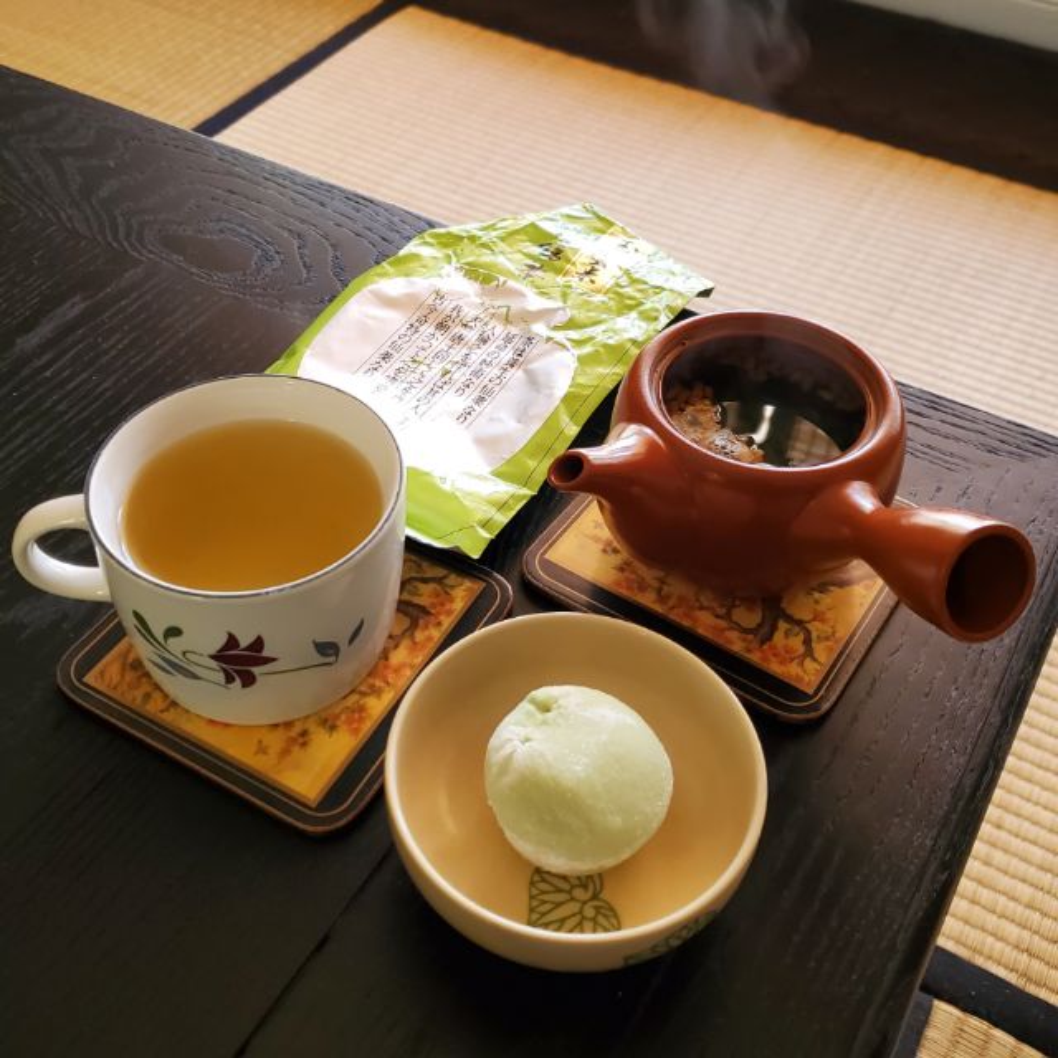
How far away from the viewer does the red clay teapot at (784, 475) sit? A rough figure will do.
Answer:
493mm.
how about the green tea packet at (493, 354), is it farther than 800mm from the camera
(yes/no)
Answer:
No.
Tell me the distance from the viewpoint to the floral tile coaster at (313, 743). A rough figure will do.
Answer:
497mm.
